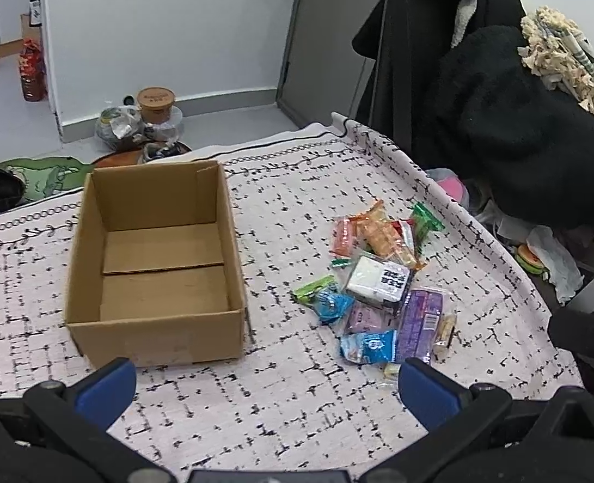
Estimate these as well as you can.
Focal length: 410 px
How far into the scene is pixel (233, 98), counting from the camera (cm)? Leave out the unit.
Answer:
159.3
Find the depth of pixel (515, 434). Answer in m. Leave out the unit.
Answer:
0.079
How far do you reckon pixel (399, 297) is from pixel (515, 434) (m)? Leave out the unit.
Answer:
0.350
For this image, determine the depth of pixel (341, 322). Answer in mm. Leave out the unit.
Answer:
441
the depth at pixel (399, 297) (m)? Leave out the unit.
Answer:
0.425
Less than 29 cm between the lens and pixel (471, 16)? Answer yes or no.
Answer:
No
